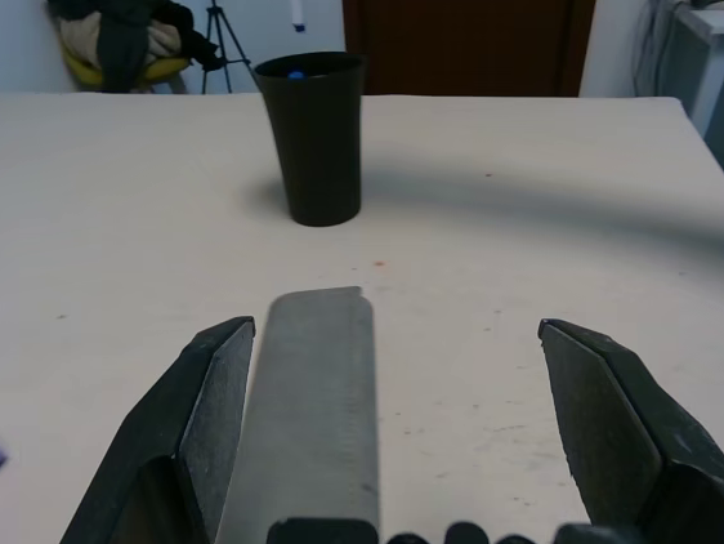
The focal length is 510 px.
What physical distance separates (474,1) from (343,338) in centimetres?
194.8

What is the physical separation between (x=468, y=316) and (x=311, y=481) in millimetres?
147

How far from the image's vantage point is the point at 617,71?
6.066 feet

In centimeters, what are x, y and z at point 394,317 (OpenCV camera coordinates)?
(1.9, 2.7, 29.8)

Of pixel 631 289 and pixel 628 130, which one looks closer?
pixel 631 289

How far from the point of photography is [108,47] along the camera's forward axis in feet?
4.58

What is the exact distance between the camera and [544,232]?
36.8 cm

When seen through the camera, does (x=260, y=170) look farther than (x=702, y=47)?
No

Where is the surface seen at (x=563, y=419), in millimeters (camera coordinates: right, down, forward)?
(42, 31, 107)

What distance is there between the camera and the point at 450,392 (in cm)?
24.7

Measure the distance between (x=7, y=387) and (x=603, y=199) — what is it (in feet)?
1.40

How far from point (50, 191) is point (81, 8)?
1.25m

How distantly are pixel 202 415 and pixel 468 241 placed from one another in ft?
0.99

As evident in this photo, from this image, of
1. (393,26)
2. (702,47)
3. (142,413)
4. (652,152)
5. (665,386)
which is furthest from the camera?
(393,26)

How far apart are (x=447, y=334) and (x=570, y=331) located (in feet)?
0.58

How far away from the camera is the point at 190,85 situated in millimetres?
2110

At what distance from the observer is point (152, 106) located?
0.75 metres

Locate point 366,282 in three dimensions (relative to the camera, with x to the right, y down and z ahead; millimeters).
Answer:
(3, 7, 331)

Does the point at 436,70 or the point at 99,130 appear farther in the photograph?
the point at 436,70

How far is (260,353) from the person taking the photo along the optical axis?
0.799ft

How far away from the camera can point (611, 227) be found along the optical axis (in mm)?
366

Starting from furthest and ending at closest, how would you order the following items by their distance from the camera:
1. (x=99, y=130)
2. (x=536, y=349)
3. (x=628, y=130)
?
(x=99, y=130) → (x=628, y=130) → (x=536, y=349)

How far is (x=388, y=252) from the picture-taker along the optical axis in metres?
0.36
